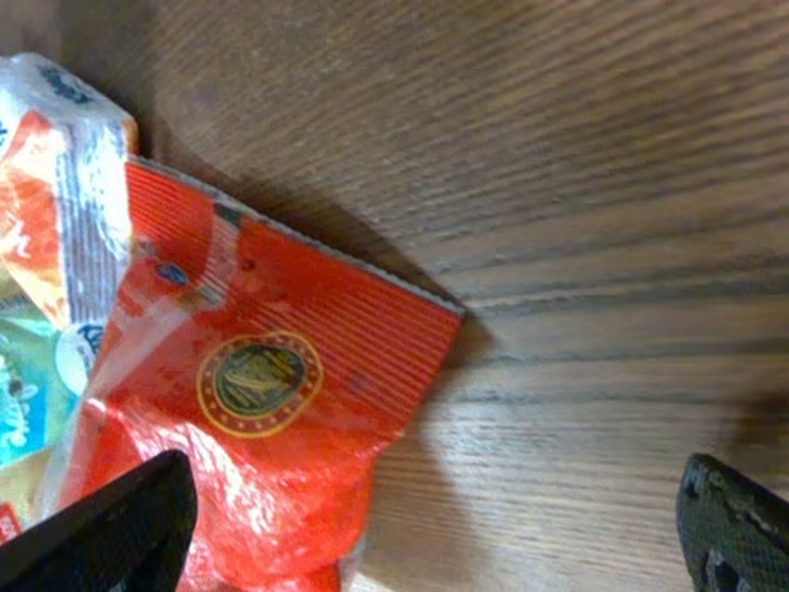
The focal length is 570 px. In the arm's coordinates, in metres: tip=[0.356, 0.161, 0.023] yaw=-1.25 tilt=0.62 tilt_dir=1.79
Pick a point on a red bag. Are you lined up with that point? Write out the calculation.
Red bag: pixel (276, 347)
Going straight down, the gripper lands at: (526, 392)
Error right in the picture ≈ -0.054 m
Error up in the picture ≈ 0.003 m
Picture right, in the arm's axes = (cos(yaw), sin(yaw)) = (cos(-1.25), sin(-1.25)) = (0.315, -0.949)
Picture up, in the arm's axes = (-sin(yaw), cos(yaw)) = (0.949, 0.315)
Move = error right × picture right + error up × picture up = -0.054 × (0.315, -0.949) + 0.003 × (0.949, 0.315) = (-0.014, 0.052) m
Goal = tip + move = (0.356, 0.161) + (-0.014, 0.052) = (0.342, 0.213) m
Length of the move = √((-0.014)² + 0.052²) = 0.054 m
Lined up (within 0.02 m)? 0.054 ≥ 0.02, so no
